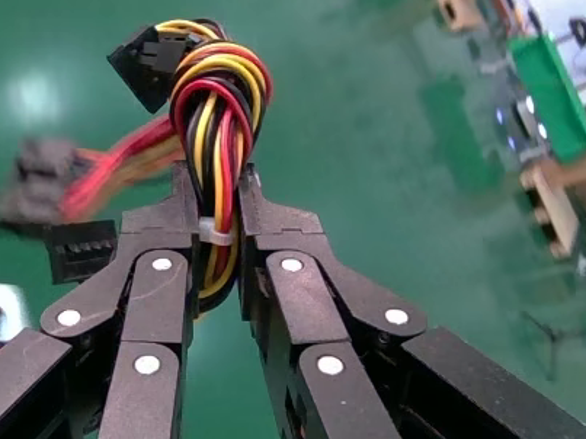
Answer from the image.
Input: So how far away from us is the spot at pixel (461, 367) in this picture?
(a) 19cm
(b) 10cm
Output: (b) 10cm
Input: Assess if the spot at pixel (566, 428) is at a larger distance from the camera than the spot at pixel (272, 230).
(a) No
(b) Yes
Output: (a) No
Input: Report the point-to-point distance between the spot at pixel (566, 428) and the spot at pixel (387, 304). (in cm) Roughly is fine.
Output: 3cm
